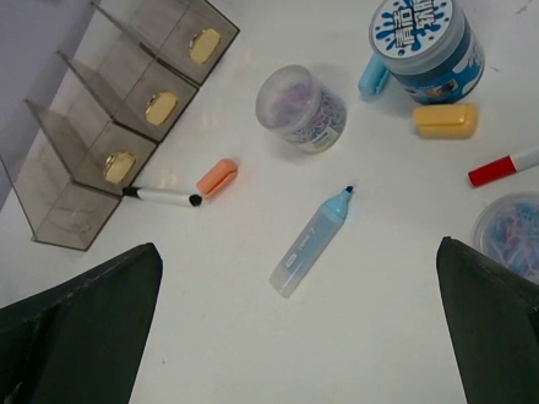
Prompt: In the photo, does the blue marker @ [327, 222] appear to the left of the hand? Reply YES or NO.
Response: NO.

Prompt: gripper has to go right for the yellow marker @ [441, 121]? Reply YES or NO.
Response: YES.

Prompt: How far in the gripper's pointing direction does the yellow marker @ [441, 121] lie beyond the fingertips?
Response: Around 18.2 centimetres forward.

